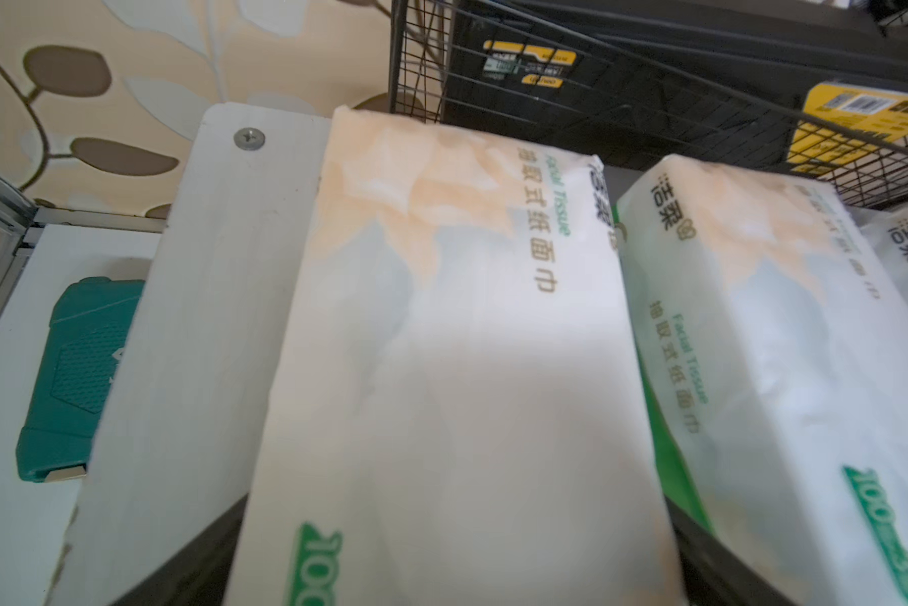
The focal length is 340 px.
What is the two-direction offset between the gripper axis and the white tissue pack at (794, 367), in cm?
Shift 9.6 centimetres right and 3.0 centimetres up.
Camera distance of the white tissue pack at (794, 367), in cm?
Estimated at 9.5 centimetres.
